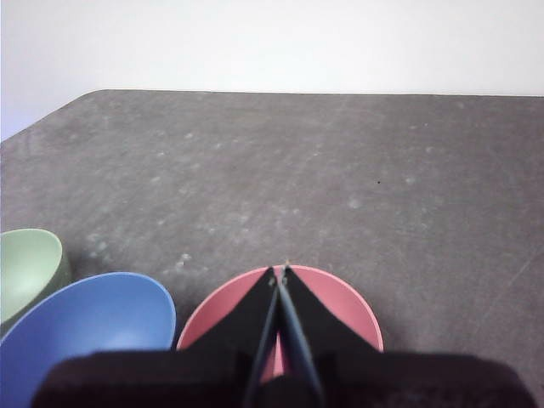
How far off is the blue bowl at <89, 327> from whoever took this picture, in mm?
The depth is 368 mm.

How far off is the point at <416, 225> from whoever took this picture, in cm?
Maybe 45.3 cm.

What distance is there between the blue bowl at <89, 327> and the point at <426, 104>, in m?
It comes to 0.622 m.

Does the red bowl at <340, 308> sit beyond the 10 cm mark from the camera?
yes

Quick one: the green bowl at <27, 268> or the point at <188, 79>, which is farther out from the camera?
Probably the point at <188, 79>.

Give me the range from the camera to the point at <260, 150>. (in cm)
About 64.6 cm from the camera.

